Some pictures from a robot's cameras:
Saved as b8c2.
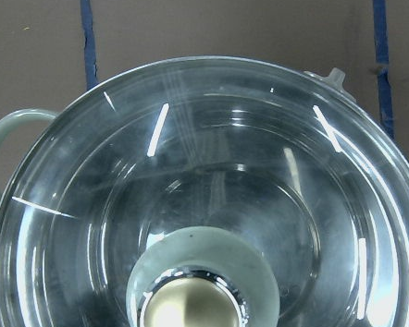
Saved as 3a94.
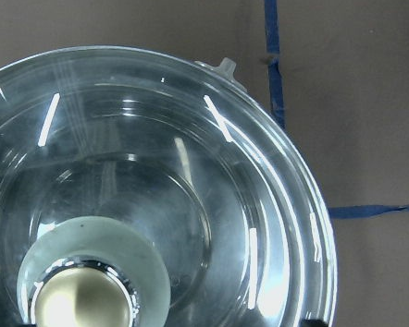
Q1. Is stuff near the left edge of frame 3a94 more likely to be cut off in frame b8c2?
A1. no

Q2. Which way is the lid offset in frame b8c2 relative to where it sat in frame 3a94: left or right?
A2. right

